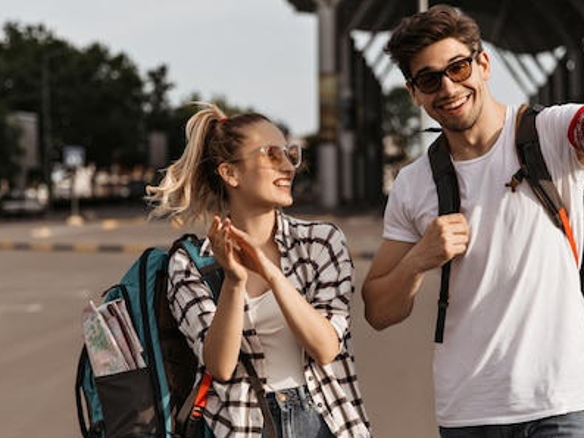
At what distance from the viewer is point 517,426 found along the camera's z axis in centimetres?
270

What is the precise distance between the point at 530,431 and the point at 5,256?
23838 millimetres

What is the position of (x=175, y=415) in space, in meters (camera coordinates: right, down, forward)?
(-0.28, 0.48, 2.82)

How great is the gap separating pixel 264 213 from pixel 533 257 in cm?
67

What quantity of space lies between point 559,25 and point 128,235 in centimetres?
4325

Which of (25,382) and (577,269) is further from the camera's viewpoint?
(25,382)

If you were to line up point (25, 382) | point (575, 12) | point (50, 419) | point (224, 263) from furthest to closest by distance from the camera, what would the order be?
point (575, 12)
point (25, 382)
point (50, 419)
point (224, 263)

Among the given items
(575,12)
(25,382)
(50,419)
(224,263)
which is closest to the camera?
(224,263)

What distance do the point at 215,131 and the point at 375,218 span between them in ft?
133

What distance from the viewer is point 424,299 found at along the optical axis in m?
15.3

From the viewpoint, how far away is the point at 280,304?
2621 millimetres

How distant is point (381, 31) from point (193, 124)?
253ft

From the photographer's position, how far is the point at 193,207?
2995 mm

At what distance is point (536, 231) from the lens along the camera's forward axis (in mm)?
2707

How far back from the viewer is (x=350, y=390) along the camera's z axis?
9.22 feet

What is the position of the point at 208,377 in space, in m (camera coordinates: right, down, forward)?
(-0.20, 0.38, 2.81)

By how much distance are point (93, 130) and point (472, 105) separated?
70.5m

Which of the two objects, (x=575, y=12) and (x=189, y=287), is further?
(x=575, y=12)

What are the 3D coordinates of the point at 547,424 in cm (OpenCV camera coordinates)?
(59, 48, 268)

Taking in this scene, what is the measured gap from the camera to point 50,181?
67.3m

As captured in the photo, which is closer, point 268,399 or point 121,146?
point 268,399

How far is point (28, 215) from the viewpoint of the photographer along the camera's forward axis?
59.0 meters

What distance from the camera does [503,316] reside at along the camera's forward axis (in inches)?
106
